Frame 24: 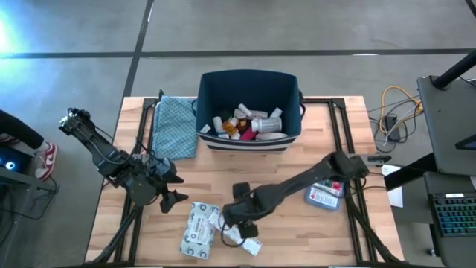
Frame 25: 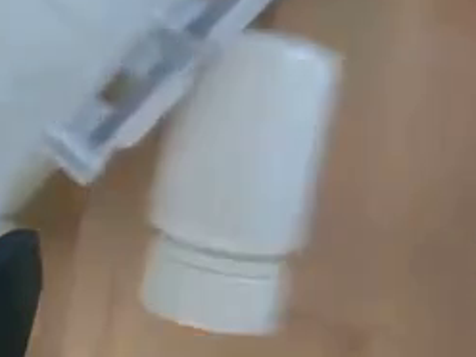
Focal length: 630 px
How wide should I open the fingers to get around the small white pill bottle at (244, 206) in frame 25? Around 4.2cm across.
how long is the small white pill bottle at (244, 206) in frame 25 My estimate is 8.2cm.
